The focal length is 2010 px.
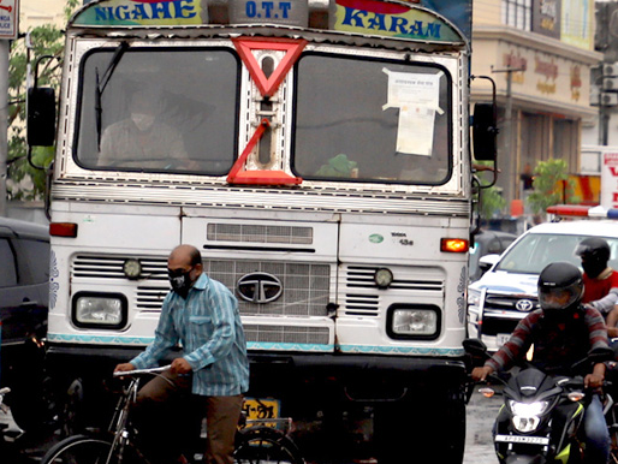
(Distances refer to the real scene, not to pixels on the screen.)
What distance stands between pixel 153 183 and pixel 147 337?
0.92 meters

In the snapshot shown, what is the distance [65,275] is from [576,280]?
311 cm

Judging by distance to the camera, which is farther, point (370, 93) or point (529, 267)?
point (529, 267)

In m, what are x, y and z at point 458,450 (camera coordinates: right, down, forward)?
(0.93, 1.36, 12.42)

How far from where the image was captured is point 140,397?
32.6 ft

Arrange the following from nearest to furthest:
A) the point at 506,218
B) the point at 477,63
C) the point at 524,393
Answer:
the point at 524,393, the point at 506,218, the point at 477,63

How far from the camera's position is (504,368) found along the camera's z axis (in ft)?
36.1

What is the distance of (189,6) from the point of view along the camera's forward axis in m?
12.3

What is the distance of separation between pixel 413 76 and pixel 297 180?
3.30 feet

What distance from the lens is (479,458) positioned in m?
16.0

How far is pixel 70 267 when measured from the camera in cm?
1201

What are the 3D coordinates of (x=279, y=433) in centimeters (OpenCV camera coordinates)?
(-15, 105, 1049)

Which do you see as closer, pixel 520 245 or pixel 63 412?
pixel 63 412

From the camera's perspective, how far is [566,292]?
35.6 feet

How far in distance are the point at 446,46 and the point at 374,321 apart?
179 cm

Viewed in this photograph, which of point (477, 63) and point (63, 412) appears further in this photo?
point (477, 63)

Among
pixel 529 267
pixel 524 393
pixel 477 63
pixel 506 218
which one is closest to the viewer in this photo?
pixel 524 393

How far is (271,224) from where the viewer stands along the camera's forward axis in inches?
470

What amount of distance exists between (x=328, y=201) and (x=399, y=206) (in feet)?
1.39

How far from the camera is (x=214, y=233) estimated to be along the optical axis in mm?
11928

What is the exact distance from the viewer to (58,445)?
32.0 ft

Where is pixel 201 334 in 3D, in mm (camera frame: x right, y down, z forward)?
(-538, 516, 10109)

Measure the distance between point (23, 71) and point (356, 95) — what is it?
129 ft
